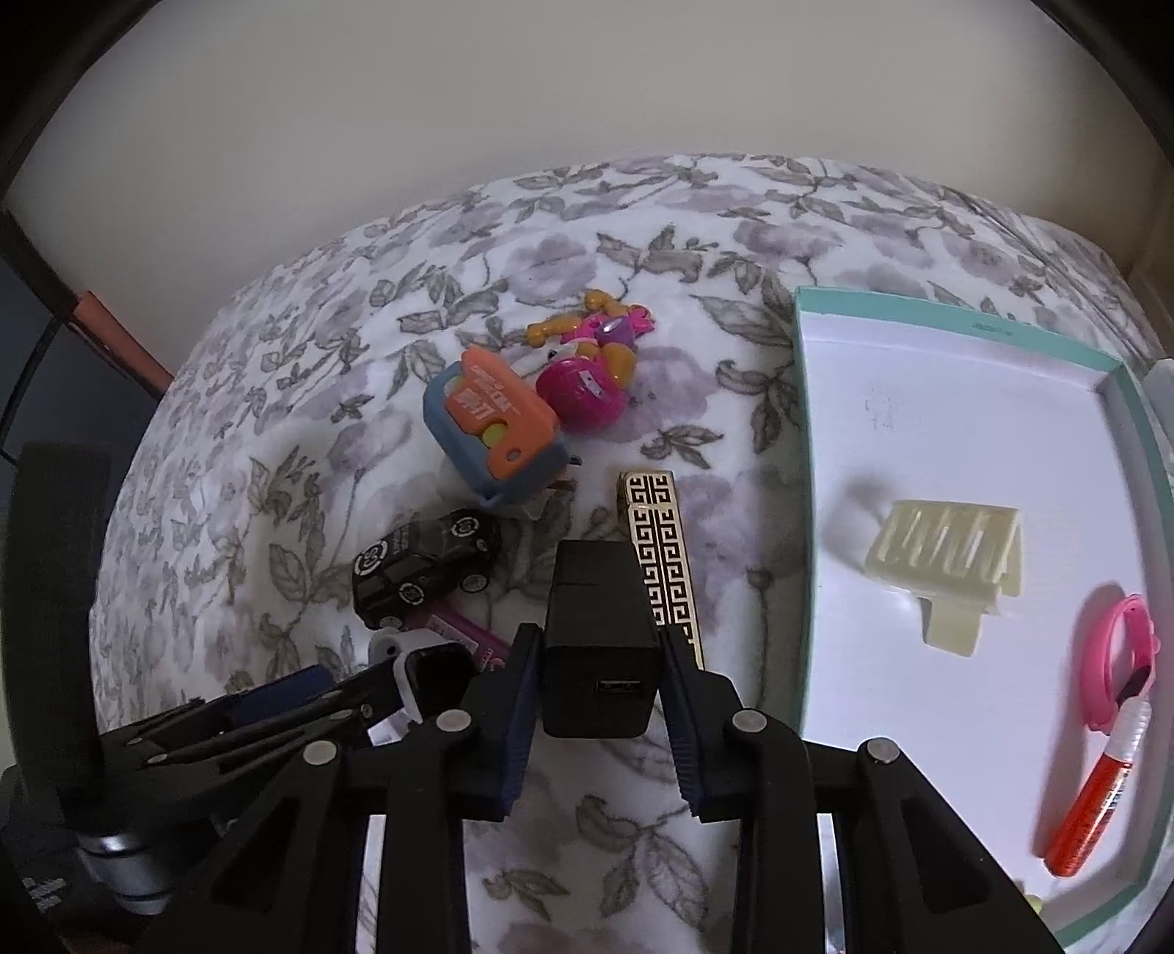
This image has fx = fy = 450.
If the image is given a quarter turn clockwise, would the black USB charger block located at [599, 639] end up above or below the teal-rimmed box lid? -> Above.
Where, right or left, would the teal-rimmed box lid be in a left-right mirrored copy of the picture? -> Left.
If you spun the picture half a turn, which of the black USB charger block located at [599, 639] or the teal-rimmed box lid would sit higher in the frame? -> The black USB charger block.
